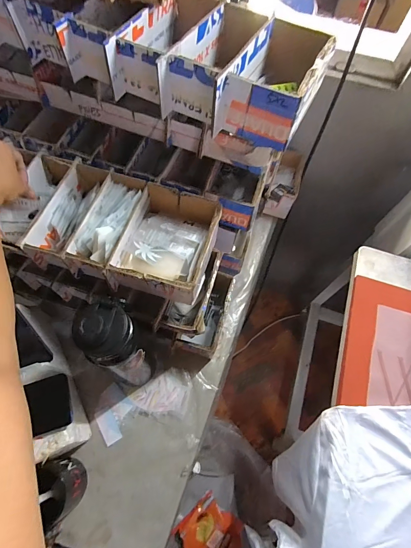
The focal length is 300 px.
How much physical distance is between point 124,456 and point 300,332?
1.06m

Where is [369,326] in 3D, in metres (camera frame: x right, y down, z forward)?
(0.280, 0.089, 0.511)

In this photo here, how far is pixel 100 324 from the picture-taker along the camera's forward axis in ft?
1.13

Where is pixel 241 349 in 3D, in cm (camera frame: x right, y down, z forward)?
(16.7, 34.7, 137.9)

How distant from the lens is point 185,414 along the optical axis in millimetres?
556

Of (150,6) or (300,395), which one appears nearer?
(150,6)

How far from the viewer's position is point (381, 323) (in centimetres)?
51.0

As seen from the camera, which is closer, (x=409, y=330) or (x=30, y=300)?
(x=409, y=330)

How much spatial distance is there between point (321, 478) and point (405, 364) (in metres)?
0.22

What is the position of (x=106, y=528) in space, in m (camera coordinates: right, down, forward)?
(-0.163, 0.417, 0.488)

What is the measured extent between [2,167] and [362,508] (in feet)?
2.12

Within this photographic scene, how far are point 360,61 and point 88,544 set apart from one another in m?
0.99

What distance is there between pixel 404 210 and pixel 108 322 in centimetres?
68.8

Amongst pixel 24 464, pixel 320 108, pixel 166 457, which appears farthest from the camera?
pixel 320 108

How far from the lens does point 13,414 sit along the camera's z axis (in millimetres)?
194

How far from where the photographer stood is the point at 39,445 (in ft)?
1.43

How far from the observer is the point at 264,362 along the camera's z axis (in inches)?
53.95

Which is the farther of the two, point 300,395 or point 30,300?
point 300,395

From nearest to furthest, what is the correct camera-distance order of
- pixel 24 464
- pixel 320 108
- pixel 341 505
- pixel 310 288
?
pixel 24 464 → pixel 341 505 → pixel 320 108 → pixel 310 288

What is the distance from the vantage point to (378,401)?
18.06 inches

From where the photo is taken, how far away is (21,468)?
0.585ft

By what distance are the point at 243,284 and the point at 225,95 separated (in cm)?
39.3

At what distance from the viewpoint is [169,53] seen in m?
0.37
